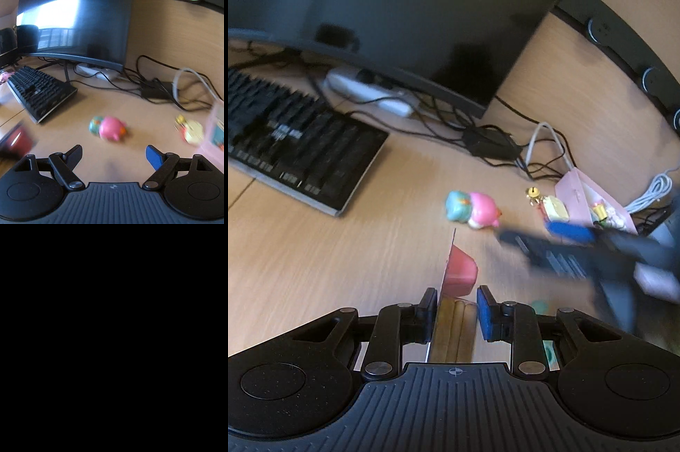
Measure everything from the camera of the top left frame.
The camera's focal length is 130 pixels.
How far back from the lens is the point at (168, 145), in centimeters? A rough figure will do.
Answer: The point at (168, 145) sits about 24 cm away.
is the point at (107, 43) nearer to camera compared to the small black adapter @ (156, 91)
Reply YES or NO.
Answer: YES.
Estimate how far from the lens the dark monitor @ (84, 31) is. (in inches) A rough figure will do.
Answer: About 12 in from the camera.
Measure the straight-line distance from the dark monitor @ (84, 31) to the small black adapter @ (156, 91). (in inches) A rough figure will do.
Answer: Somewhere around 10 in.
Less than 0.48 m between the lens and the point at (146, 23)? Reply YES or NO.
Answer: YES.
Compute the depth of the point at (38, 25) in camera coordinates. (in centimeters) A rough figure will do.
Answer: I'd estimate 40 cm.
